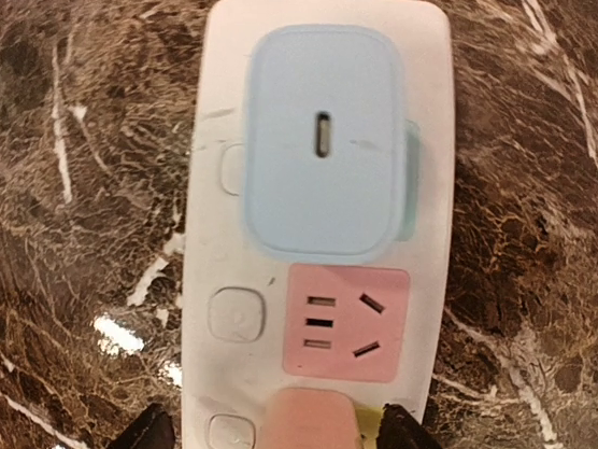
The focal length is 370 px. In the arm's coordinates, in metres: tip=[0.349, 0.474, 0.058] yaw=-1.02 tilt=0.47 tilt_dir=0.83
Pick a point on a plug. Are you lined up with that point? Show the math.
Plug: at (302, 442)
Spot straight below the gripper: (277, 425)
Offset right in the image ~ 0.008 m
Offset up in the image ~ 0.008 m, after correcting for the viewing angle (in raw pixels, the point is below the landing spot)
Image right, in the arm's axes = (cos(yaw), sin(yaw)) = (cos(-1.02), sin(-1.02)) = (0.523, -0.852)
Image up, in the arm's axes = (-sin(yaw), cos(yaw)) = (0.852, 0.523)
Move = offset right * image right + offset up * image up = 0.008 * (0.523, -0.852) + 0.008 * (0.852, 0.523) = (0.011, -0.003) m
Target = tip + move = (0.349, 0.474) + (0.011, -0.003) = (0.360, 0.471) m
Length of the move = sqrt(0.011**2 + (-0.003)**2) = 0.011 m
Lined up (within 0.02 m)? 0.011 < 0.02, so yes
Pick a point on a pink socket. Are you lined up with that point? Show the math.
Pink socket: at (344, 323)
Spot straight below the gripper: (277, 425)
Offset right in the image ~ 0.017 m
Offset up in the image ~ 0.028 m
Image right, in the arm's axes = (cos(yaw), sin(yaw)) = (cos(-1.02), sin(-1.02)) = (0.523, -0.852)
Image up, in the arm's axes = (-sin(yaw), cos(yaw)) = (0.852, 0.523)
Move = offset right * image right + offset up * image up = 0.017 * (0.523, -0.852) + 0.028 * (0.852, 0.523) = (0.033, 0.000) m
Target = tip + move = (0.349, 0.474) + (0.033, 0.000) = (0.382, 0.474) m
Length of the move = sqrt(0.033**2 + 0.000**2) = 0.033 m
Lined up (within 0.02 m)? 0.033 >= 0.02, so no
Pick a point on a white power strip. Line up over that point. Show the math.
White power strip: at (216, 194)
Spot straight below the gripper: (277, 425)
Offset right in the image ~ -0.019 m
Offset up in the image ~ 0.065 m
Image right, in the arm's axes = (cos(yaw), sin(yaw)) = (cos(-1.02), sin(-1.02)) = (0.523, -0.852)
Image up, in the arm's axes = (-sin(yaw), cos(yaw)) = (0.852, 0.523)
Move = offset right * image right + offset up * image up = -0.019 * (0.523, -0.852) + 0.065 * (0.852, 0.523) = (0.045, 0.050) m
Target = tip + move = (0.349, 0.474) + (0.045, 0.050) = (0.394, 0.524) m
Length of the move = sqrt(0.045**2 + 0.050**2) = 0.067 m
Lined up before the move (within 0.02 m)? 0.067 >= 0.02, so no
